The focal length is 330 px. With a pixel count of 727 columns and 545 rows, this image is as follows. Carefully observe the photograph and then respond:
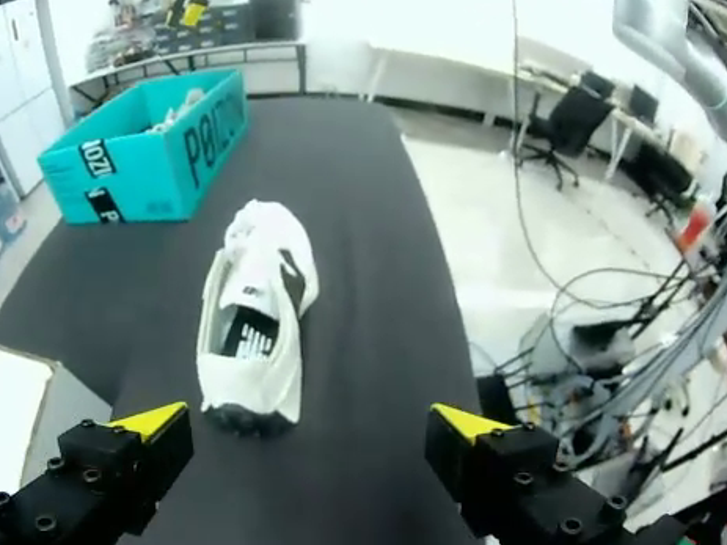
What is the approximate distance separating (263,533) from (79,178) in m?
0.556

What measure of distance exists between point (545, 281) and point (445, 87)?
7.590 feet

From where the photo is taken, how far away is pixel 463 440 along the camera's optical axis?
0.086m

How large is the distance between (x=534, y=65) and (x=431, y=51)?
51.65 inches

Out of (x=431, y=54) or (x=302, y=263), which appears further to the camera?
(x=431, y=54)

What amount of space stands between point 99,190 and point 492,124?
368.9 centimetres

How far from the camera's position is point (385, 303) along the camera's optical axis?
396mm

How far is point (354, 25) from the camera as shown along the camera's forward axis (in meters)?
2.364

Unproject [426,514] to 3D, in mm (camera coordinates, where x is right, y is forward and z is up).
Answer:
(66, 236, -213)

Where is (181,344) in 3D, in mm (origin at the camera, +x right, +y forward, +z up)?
(-199, 319, -80)

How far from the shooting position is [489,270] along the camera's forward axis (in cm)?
161.4

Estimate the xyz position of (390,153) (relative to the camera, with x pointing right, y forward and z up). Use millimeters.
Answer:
(63, 680, 255)

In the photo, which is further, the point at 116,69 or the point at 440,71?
the point at 440,71

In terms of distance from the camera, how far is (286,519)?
21.9cm

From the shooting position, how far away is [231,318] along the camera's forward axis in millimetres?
302

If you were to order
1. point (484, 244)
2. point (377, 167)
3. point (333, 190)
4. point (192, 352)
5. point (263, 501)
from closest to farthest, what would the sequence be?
point (263, 501) < point (192, 352) < point (333, 190) < point (377, 167) < point (484, 244)

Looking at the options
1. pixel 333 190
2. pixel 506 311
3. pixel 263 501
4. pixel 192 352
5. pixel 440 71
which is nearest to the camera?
pixel 263 501

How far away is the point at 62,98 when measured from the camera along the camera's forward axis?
6.050 ft

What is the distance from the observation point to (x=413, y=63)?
274.6 cm

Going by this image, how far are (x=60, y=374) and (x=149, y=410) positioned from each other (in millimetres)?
105

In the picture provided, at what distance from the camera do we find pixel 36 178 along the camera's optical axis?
180.1 cm

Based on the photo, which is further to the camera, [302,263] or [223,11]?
[223,11]

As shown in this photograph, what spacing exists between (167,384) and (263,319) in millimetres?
126
